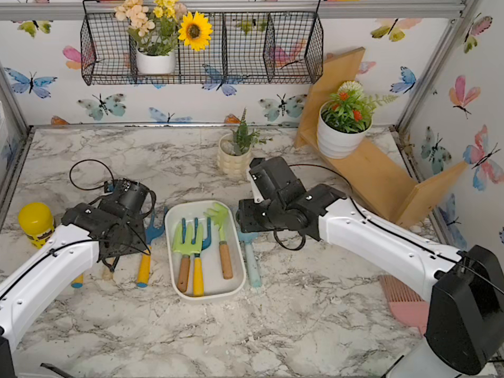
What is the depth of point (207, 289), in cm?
90.5
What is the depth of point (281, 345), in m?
0.84
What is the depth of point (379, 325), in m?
0.86
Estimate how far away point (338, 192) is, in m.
0.62
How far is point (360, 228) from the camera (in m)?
0.55
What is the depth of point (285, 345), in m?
0.84
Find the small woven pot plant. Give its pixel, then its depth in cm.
(234, 149), 104.4 cm
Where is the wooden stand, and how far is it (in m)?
(375, 173), 1.037 m
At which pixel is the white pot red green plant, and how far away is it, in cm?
(344, 118), 94.5 cm
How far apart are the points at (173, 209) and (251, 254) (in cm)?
21.7
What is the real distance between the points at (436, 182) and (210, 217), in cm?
50.6
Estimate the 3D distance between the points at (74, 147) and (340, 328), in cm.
85.3
